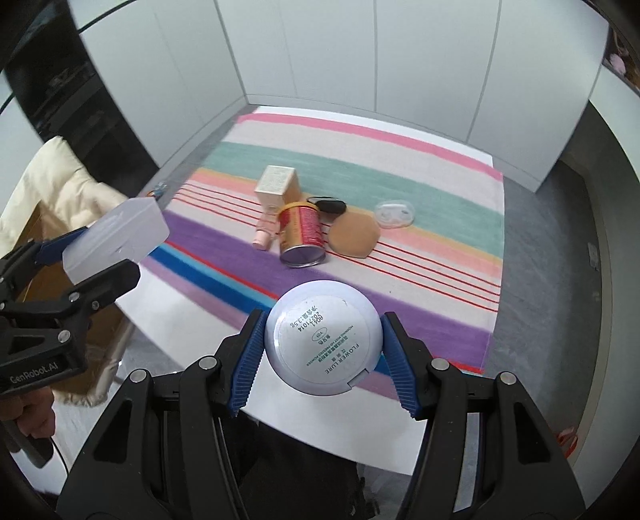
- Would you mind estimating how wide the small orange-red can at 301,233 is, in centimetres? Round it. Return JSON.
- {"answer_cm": 5}
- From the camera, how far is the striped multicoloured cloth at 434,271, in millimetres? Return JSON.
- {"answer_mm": 290}
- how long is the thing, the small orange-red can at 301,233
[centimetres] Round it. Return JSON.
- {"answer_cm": 8}
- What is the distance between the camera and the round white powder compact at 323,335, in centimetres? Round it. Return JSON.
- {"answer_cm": 11}
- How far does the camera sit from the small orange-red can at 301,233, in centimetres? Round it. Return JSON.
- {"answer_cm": 27}
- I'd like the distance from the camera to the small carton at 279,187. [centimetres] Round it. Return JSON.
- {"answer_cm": 31}
